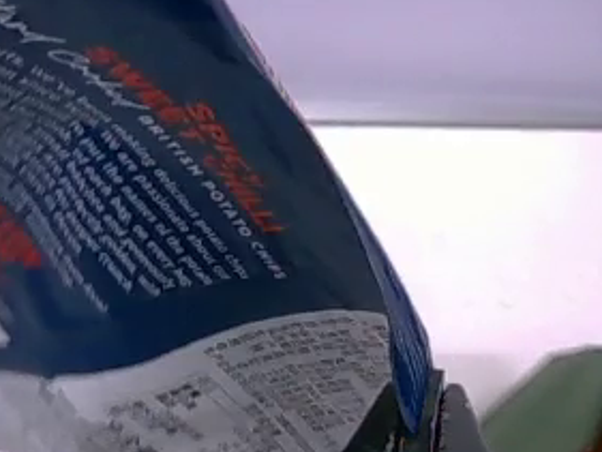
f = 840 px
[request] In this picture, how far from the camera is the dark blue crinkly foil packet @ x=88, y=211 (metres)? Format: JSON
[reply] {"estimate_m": 0.141}
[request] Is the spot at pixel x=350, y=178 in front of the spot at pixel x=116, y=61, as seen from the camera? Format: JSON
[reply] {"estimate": false}
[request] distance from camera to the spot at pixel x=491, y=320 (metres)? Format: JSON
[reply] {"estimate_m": 0.712}
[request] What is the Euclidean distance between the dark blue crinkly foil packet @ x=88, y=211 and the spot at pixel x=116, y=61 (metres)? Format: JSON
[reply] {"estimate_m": 0.025}
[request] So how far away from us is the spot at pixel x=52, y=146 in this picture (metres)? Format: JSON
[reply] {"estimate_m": 0.140}
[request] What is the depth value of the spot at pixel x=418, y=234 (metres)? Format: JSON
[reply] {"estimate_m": 0.732}
